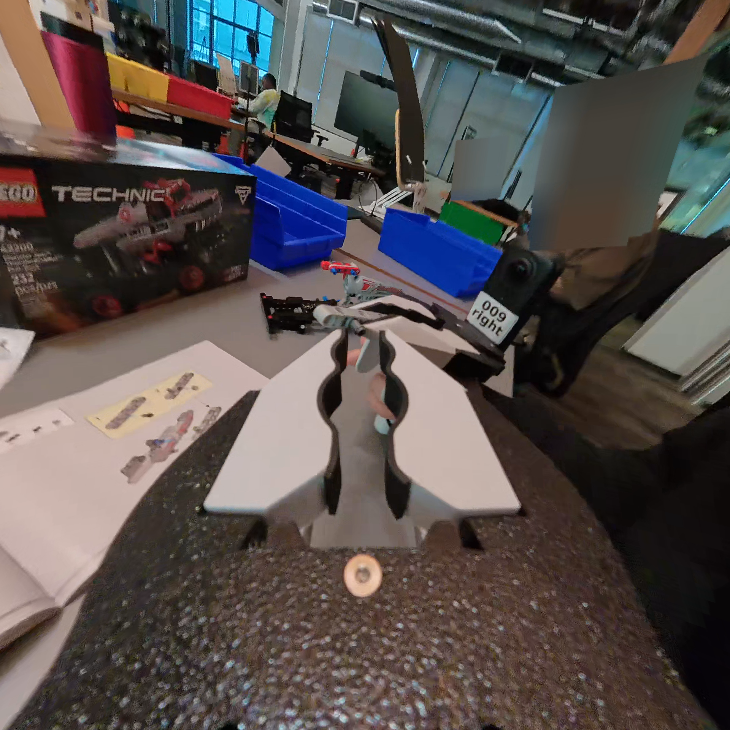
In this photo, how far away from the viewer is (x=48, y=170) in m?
0.216

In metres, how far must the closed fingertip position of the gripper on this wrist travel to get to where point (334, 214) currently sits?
0.566

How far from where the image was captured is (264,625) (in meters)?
0.045

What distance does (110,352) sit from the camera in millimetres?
277

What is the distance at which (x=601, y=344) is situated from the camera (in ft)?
11.383

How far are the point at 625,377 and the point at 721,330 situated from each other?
111.4 cm

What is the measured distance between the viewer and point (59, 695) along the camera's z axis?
0.041 m

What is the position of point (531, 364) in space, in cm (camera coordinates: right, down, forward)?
(66.3, -0.1, 121.7)

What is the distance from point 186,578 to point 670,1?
4828 millimetres

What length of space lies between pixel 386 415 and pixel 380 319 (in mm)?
113

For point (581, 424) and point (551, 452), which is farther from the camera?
point (581, 424)

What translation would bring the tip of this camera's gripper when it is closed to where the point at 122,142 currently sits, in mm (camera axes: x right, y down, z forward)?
(-241, -206, 151)

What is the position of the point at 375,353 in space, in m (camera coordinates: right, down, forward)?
(0.007, -0.008, 0.212)

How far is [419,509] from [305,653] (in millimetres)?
35

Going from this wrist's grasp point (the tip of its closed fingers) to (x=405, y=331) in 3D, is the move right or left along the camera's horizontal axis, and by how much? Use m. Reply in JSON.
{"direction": "right", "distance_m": 0.022}

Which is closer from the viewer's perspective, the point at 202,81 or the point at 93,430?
the point at 93,430

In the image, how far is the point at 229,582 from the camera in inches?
1.93

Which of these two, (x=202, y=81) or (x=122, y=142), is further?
(x=202, y=81)

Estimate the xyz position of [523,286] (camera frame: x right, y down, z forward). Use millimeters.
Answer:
(124, -62, 241)

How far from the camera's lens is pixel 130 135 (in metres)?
2.334

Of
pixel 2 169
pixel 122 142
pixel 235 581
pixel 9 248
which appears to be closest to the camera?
pixel 235 581

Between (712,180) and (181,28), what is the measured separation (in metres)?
7.927

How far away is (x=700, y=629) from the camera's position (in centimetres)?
18.1

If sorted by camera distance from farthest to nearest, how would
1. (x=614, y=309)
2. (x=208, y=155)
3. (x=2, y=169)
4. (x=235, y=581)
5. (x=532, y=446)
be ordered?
(x=614, y=309) > (x=208, y=155) > (x=2, y=169) > (x=532, y=446) > (x=235, y=581)

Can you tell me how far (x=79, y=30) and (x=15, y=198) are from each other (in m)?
0.344

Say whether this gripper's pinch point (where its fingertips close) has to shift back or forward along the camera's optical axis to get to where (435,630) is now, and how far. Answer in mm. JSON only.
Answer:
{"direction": "back", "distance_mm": 109}

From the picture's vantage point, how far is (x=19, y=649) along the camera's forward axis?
0.135m
